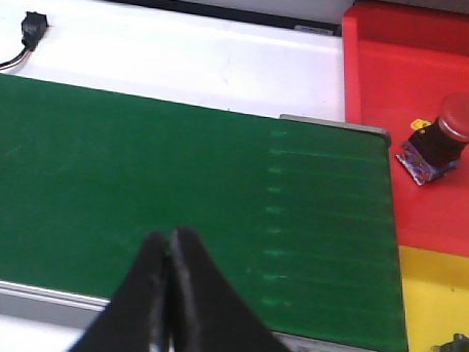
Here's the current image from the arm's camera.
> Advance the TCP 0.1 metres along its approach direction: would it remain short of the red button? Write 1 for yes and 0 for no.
1
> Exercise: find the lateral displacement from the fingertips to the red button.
I need to move sideways to line up with the red button, and the move is 0.208 metres to the right.
